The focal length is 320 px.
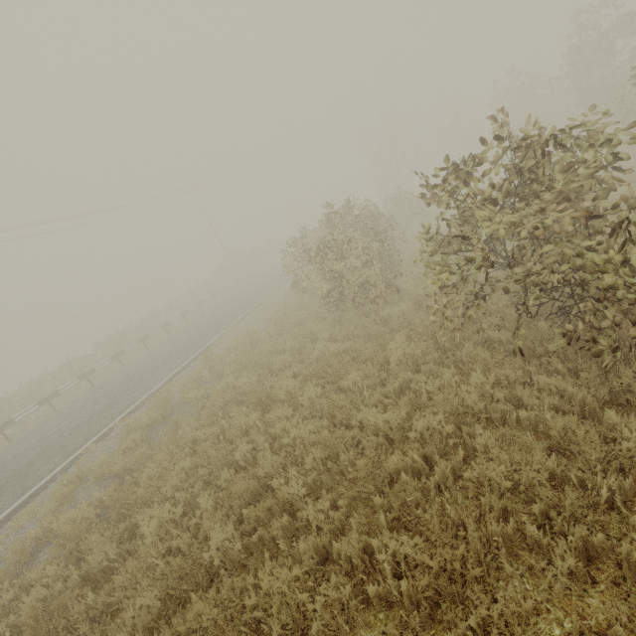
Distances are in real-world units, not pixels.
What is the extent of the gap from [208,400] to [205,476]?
10.7 ft

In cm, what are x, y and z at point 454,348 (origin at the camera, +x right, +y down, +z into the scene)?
(269, 60, 626)

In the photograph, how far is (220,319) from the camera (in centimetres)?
1902

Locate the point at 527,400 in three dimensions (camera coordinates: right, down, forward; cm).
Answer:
(291, 116, 443)

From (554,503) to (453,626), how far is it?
1551 millimetres

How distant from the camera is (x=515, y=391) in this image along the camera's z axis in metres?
5.04

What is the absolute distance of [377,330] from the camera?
816 cm

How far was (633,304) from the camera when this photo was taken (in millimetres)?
4215

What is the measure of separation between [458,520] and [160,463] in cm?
609

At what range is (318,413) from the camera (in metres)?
6.24

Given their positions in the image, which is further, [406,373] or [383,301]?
[383,301]

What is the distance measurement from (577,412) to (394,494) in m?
2.63

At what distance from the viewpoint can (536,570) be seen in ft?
9.80

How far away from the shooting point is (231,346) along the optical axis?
12781 mm

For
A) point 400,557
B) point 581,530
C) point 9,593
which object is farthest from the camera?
point 9,593

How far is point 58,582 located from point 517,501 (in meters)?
6.53

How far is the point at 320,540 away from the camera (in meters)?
4.02

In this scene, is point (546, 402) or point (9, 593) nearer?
point (546, 402)

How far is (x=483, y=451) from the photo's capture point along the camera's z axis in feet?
12.4

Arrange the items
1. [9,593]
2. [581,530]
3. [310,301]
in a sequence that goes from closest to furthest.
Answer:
[581,530], [9,593], [310,301]

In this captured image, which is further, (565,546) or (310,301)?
(310,301)
